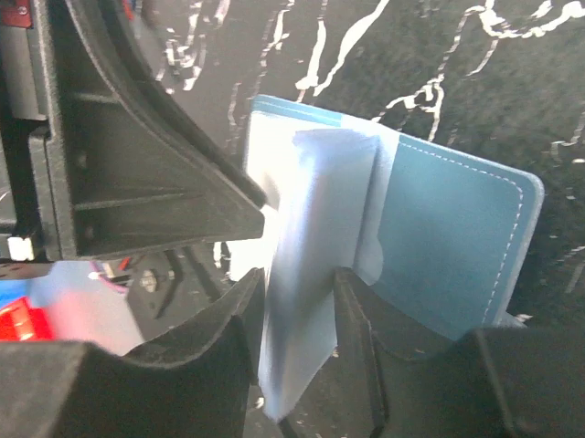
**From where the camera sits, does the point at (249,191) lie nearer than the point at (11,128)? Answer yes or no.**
No.

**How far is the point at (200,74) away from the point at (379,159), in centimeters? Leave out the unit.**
16.1

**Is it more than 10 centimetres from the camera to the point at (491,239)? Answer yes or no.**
Yes.

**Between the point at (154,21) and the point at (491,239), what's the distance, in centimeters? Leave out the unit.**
28.2

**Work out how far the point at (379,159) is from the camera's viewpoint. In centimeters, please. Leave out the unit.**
15.0

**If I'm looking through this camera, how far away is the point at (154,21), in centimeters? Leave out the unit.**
29.6

